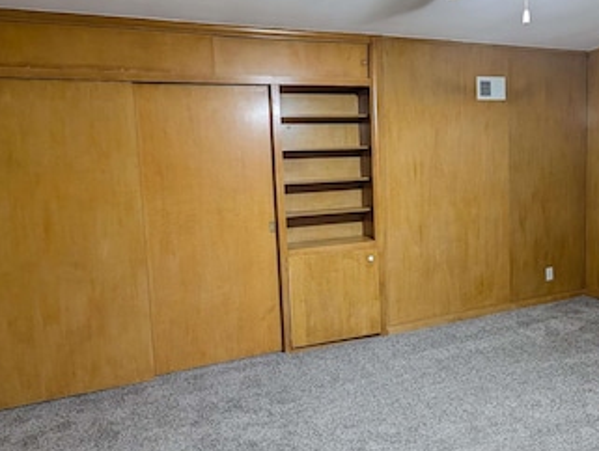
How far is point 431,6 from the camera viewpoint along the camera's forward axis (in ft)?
9.04

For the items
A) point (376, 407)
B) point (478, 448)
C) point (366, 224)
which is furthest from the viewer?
point (366, 224)

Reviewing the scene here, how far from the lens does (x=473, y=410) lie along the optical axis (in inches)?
101

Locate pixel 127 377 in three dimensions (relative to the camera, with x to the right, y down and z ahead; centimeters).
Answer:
(-105, 94, 328)

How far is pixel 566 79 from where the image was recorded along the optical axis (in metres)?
3.98

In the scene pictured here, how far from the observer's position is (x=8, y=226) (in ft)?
9.91

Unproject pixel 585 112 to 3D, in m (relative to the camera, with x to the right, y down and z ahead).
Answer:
(2.60, -1.03, 4.06)

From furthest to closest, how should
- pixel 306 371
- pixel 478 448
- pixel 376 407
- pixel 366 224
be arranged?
pixel 366 224
pixel 306 371
pixel 376 407
pixel 478 448

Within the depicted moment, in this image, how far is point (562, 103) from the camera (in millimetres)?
3993

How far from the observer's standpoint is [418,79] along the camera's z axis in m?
3.62

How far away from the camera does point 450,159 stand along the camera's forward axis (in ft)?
12.3

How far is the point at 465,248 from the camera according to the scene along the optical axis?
3882 mm

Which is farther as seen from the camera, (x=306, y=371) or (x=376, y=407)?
(x=306, y=371)

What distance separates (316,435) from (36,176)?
215cm

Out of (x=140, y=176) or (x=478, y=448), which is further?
(x=140, y=176)

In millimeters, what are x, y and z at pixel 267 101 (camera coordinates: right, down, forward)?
(-197, -864, 3348)

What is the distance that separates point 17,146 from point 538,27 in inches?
136

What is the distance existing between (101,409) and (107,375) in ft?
0.94

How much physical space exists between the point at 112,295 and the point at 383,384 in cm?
175

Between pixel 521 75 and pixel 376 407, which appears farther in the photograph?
pixel 521 75

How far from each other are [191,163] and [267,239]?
2.39 feet

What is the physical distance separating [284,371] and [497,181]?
2278mm

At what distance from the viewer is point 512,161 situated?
3.91m
